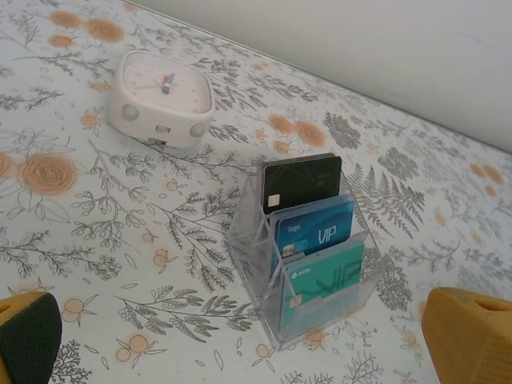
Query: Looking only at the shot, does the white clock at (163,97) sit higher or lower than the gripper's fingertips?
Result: Higher
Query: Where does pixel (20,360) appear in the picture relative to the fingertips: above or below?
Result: Below
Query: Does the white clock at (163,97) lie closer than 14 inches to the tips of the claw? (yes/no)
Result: Yes
